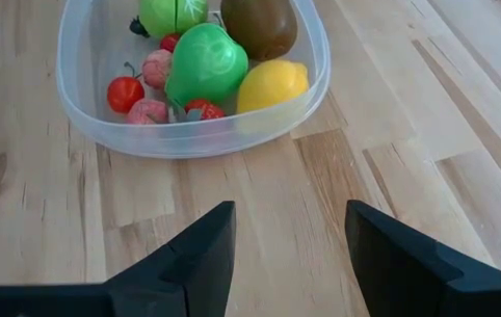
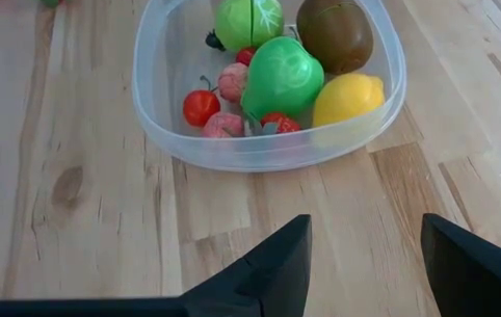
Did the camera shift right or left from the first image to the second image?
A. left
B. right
A. left
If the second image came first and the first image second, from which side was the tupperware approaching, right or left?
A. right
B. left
A. right
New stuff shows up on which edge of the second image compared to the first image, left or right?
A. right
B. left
B. left
